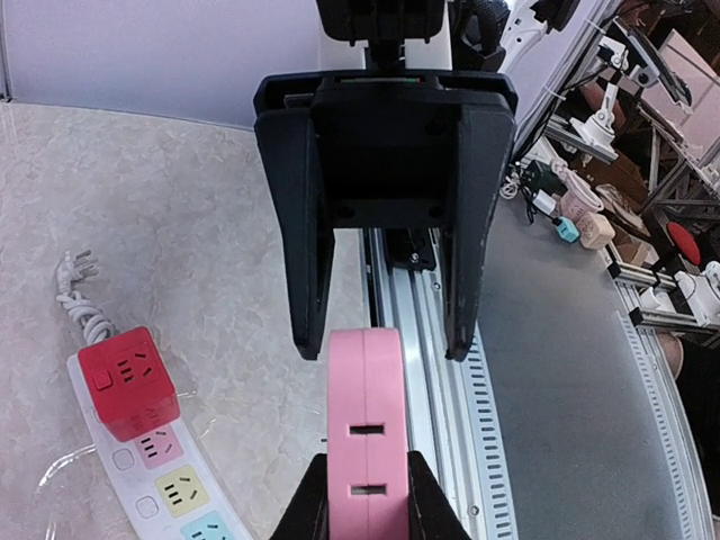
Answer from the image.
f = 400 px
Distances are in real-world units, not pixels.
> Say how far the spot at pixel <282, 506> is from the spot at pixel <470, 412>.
223 millimetres
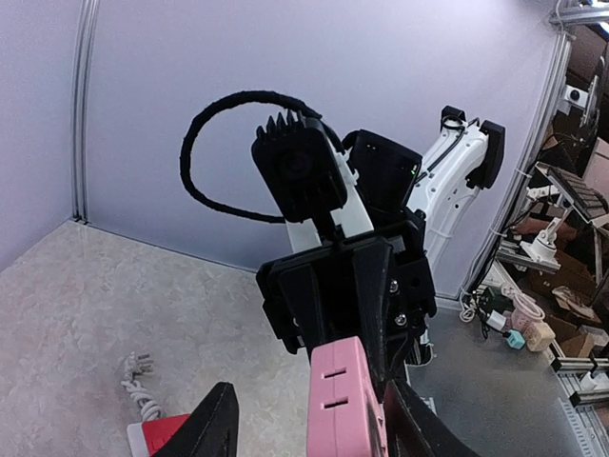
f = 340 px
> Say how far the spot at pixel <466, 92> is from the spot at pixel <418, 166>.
468 millimetres
